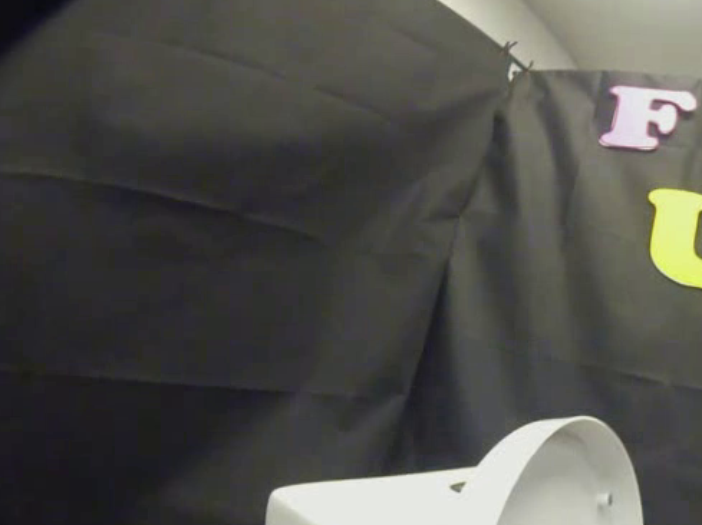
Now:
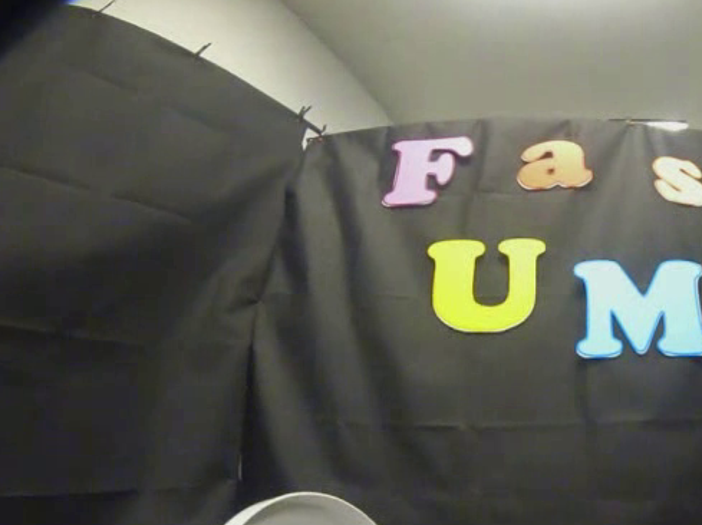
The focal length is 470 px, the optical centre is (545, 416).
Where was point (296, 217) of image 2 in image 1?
[506, 141]
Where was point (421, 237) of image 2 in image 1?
[641, 181]
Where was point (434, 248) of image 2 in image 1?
[655, 195]
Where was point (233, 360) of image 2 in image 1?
[427, 271]
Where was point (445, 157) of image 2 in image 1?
[667, 108]
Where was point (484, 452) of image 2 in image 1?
[685, 415]
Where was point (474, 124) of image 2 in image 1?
[695, 82]
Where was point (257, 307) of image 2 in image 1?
[458, 222]
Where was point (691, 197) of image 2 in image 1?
out of view
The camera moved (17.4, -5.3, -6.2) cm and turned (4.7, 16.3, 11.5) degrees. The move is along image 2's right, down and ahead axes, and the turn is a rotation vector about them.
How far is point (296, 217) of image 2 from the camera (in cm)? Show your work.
In image 1: (506, 141)
Lens distortion: too large to triangulate
Depth: about 127.9 cm
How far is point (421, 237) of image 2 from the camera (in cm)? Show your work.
In image 1: (641, 181)
Lens distortion: too large to triangulate
Depth: about 133.8 cm
